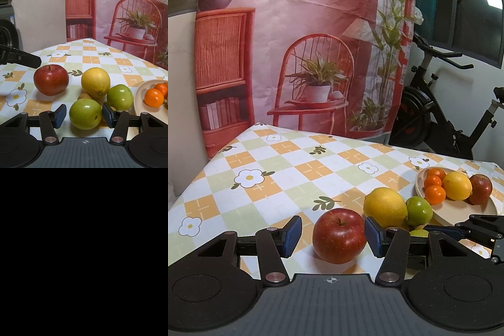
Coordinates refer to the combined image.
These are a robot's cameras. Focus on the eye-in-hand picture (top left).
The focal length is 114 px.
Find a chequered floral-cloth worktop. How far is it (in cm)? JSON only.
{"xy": [95, 60], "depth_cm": 36.8}
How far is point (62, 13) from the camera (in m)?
0.957
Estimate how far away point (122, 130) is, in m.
0.066
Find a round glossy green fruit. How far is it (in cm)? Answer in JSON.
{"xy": [85, 114], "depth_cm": 14.3}
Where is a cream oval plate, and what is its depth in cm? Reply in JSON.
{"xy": [139, 105], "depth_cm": 19.3}
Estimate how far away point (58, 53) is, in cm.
41.3
